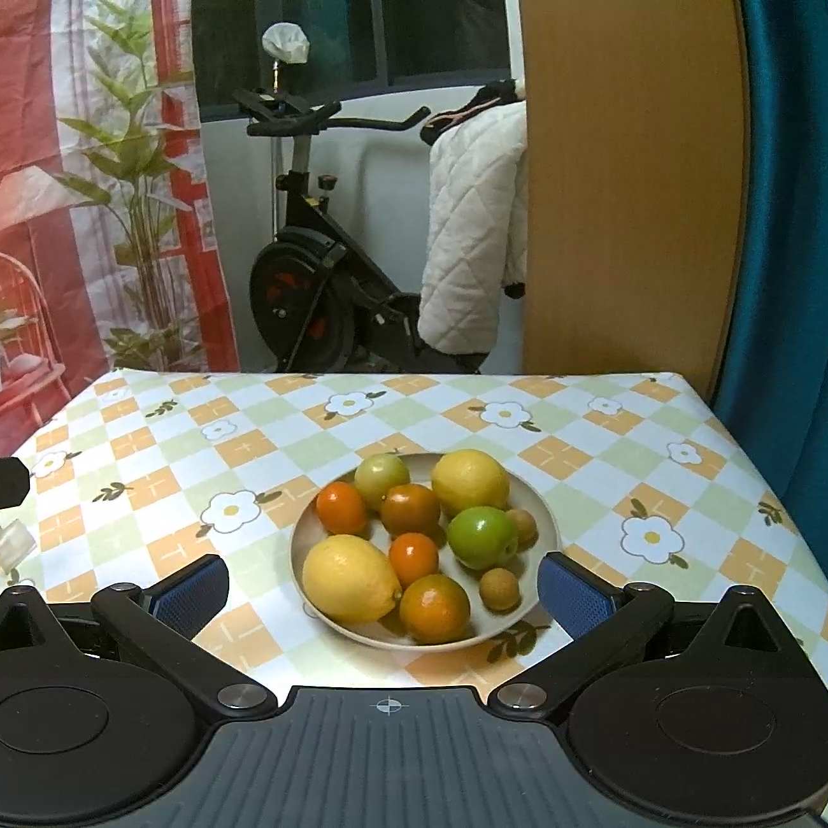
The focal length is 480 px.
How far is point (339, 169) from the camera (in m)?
1.412
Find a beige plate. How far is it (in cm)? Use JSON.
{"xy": [544, 516], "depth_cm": 34.4}
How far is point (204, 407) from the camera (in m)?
0.576
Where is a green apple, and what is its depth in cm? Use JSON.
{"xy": [482, 537], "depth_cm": 31.2}
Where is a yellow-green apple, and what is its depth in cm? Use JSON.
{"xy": [382, 476], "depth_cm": 37.2}
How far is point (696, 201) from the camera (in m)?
0.453
